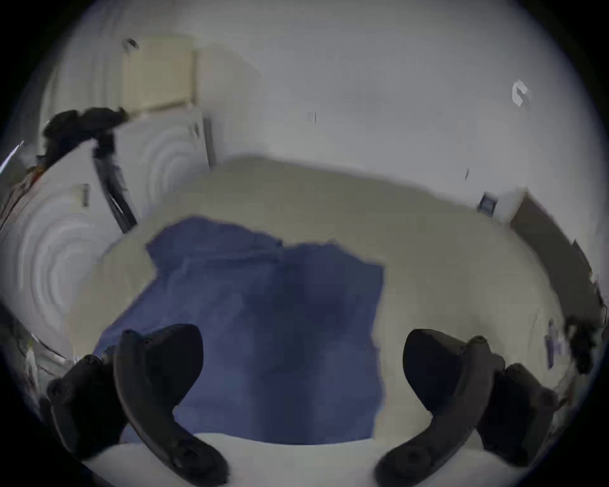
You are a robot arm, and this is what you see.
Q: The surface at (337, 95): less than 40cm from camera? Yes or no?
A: No.
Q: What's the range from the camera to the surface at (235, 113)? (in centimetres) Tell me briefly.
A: Roughly 77.7cm.
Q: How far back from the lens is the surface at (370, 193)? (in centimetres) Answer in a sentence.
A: Its depth is about 63.7cm.
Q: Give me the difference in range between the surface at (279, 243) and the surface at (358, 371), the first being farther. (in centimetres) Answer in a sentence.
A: It's 17.2cm farther away.
